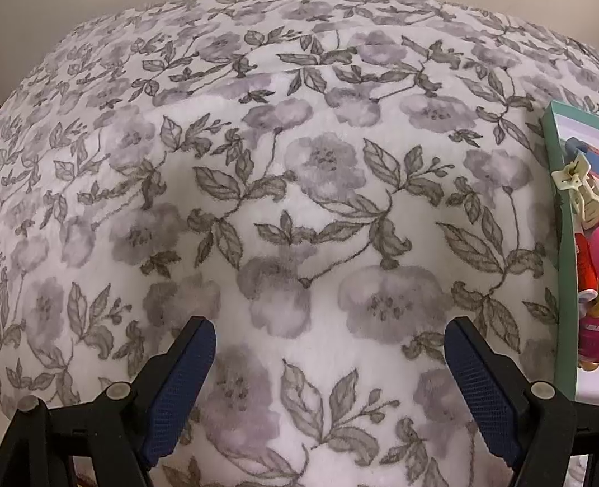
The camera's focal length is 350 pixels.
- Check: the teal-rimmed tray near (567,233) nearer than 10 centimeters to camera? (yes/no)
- No
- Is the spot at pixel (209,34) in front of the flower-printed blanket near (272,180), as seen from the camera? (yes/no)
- No
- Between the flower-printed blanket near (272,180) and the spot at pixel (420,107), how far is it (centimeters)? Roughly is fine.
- Straight line: 16 centimeters.
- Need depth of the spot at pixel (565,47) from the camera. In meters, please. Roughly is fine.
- I'd estimate 0.34 meters.
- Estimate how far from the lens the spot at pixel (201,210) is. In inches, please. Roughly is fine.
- Looks like 11 inches.
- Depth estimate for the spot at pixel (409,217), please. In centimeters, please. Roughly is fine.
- Roughly 25 centimeters.
